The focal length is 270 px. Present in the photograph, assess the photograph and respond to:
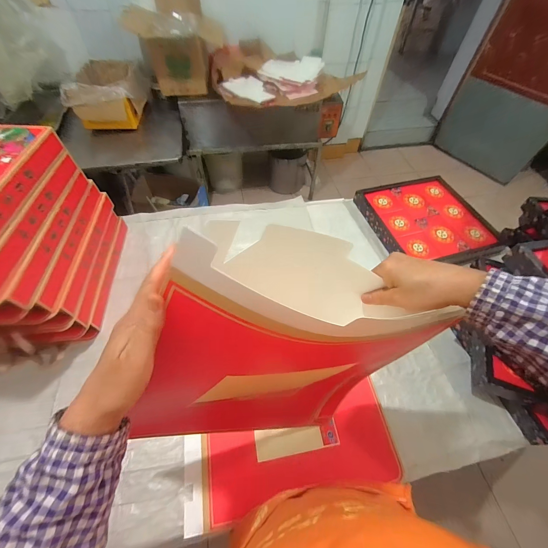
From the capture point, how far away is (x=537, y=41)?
59.15 inches

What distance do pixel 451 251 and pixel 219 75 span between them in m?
1.418

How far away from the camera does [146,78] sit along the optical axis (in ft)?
4.978

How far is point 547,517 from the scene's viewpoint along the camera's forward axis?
3.216 feet

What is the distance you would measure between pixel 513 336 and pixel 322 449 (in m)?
0.566

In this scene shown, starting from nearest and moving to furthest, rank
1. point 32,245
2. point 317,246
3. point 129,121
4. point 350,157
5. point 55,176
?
point 317,246 → point 32,245 → point 55,176 → point 129,121 → point 350,157

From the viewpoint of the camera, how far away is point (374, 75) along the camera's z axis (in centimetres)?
183.1

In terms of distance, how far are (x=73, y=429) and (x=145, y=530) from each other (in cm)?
48.6

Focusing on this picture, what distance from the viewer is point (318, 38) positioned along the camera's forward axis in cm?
160.8

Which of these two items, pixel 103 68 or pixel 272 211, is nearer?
pixel 272 211

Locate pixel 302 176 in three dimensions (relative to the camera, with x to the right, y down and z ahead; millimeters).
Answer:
(213, -738, 2019)

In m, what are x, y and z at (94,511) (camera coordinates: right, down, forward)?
(-0.154, 0.203, 0.227)

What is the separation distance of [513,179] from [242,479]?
2619 mm

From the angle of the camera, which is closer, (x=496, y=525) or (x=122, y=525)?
(x=122, y=525)

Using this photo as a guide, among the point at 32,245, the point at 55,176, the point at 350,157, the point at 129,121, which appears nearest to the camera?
the point at 32,245

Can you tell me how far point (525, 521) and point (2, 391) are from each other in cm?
183.3

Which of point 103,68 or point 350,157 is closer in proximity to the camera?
point 103,68

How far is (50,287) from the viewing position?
0.660 m

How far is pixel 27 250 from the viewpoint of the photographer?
61.2cm

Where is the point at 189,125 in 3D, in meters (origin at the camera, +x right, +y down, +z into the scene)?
(-0.497, -0.866, 1.554)

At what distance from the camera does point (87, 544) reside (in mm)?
229

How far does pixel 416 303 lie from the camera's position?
31.0 cm

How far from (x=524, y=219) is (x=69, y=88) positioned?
2.108 m
